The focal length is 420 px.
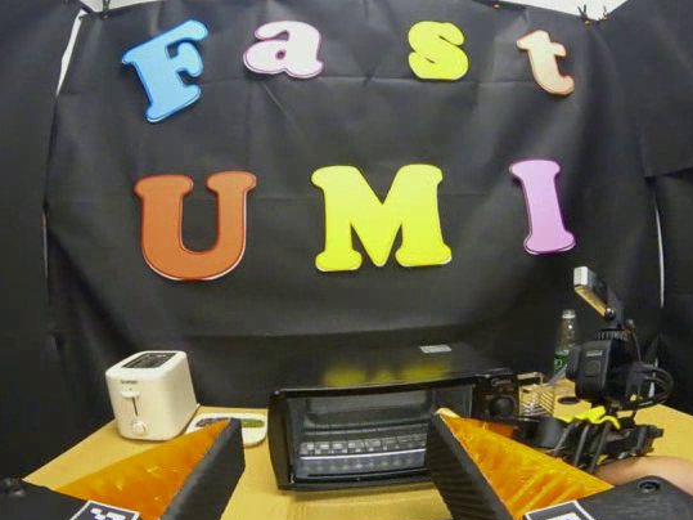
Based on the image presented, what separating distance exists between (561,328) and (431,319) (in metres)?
0.347

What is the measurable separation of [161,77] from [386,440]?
4.150ft

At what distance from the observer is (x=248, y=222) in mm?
1079

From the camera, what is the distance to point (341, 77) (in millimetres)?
1151

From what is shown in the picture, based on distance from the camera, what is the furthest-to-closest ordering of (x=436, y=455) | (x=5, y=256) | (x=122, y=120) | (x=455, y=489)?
(x=122, y=120) > (x=5, y=256) > (x=436, y=455) > (x=455, y=489)

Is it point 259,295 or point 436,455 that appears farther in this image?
point 259,295

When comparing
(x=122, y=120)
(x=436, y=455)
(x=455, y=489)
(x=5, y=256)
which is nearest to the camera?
(x=455, y=489)

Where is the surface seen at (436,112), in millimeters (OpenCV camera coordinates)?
(274, -504, 1149)

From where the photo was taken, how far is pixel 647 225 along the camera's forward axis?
111.5cm

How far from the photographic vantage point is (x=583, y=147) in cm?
114.6

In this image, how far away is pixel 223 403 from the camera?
39.95 inches

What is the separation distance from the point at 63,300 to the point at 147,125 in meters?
0.633

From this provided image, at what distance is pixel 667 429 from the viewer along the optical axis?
20.40 inches

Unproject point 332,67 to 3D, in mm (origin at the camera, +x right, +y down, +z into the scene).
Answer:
(-43, -680, 1154)

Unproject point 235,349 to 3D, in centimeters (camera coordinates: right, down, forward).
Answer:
(-29.1, 26.9, 103.4)

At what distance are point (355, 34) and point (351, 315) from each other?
1.017 metres

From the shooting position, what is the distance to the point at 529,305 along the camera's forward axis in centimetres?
109.9

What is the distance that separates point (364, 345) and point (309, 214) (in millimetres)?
423

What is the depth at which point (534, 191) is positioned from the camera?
1.121 meters

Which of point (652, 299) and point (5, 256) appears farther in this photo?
point (652, 299)

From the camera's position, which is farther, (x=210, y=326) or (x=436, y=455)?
(x=210, y=326)

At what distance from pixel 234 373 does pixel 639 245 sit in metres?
1.328

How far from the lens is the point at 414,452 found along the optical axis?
22.24 inches
